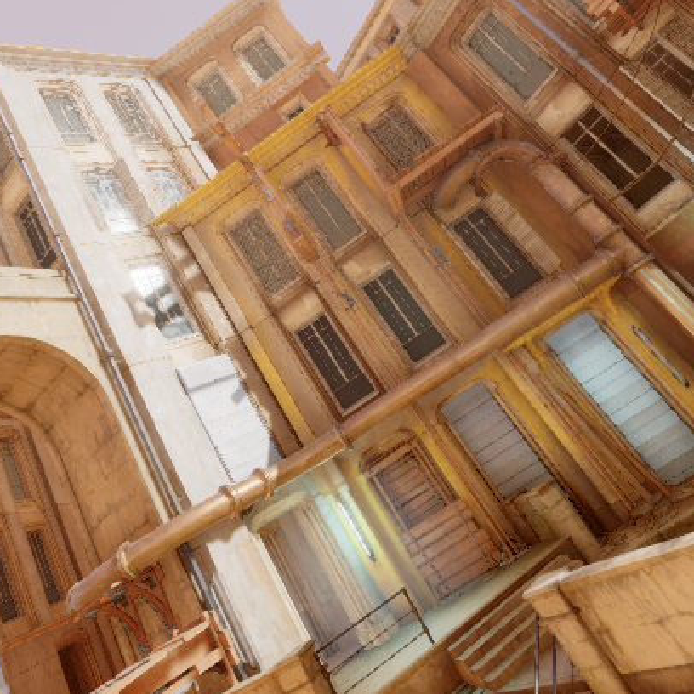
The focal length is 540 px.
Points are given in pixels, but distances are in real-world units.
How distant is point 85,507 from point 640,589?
11.3 metres

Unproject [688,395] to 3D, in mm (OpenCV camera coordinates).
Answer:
(7310, 911, 13015)

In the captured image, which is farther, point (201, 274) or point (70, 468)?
point (201, 274)

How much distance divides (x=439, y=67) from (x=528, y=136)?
329 cm

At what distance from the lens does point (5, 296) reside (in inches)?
457

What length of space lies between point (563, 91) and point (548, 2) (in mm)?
2150

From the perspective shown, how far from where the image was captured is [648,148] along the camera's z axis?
12433 mm

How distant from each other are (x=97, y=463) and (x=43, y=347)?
302 cm

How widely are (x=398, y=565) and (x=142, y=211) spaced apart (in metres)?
11.9

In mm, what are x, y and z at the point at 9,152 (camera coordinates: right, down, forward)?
(-10933, -6280, 15821)

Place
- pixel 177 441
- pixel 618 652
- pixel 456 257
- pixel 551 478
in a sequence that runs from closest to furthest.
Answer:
pixel 618 652 → pixel 177 441 → pixel 551 478 → pixel 456 257

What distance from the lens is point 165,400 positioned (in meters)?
12.9

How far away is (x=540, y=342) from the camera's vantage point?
45.0ft

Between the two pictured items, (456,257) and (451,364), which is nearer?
(451,364)

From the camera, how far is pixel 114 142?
1657 cm

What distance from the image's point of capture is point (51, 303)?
1265 cm

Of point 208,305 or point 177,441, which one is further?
point 208,305

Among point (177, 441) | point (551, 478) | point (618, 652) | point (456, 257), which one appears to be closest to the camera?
point (618, 652)

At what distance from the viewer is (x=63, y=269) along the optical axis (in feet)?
45.8

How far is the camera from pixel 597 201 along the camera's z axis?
13.0 metres

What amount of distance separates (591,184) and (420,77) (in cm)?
559

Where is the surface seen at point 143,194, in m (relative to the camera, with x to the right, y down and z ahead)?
(-6.28, -4.70, 15.69)

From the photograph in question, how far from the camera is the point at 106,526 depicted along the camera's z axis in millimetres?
12734
